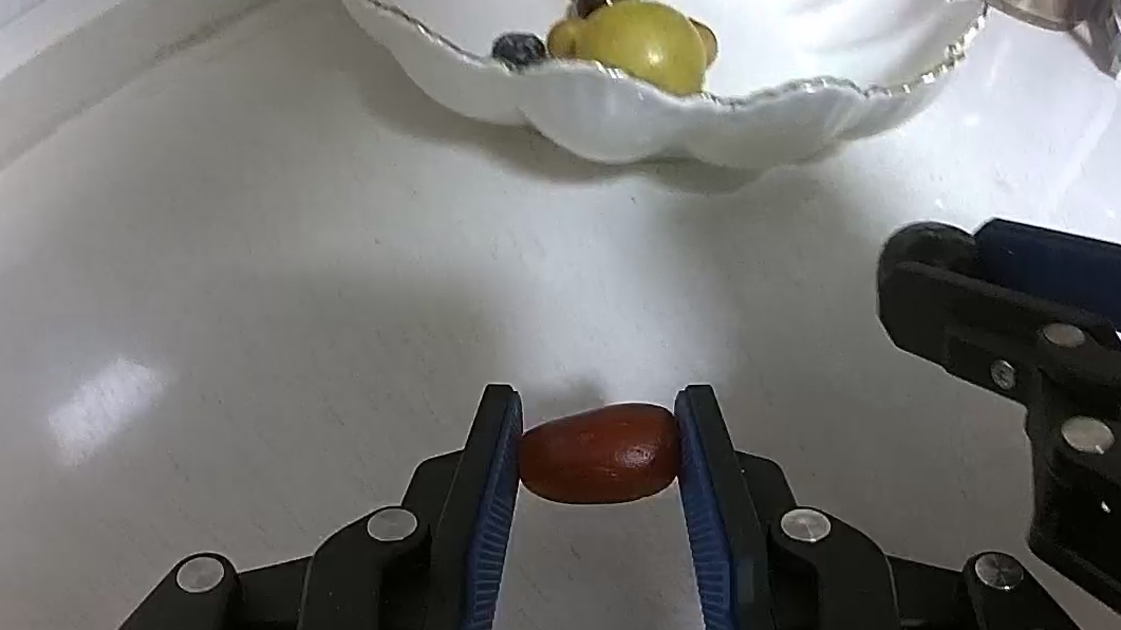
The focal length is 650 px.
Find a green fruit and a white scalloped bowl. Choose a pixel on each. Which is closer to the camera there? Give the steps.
Green fruit: pixel (636, 37), depth: about 21.3 cm
White scalloped bowl: pixel (836, 23), depth: about 30.2 cm
Comparison: 21.3 < 30.2
Closer to the camera: green fruit
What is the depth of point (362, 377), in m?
0.18
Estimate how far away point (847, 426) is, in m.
0.17
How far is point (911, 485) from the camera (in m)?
0.16
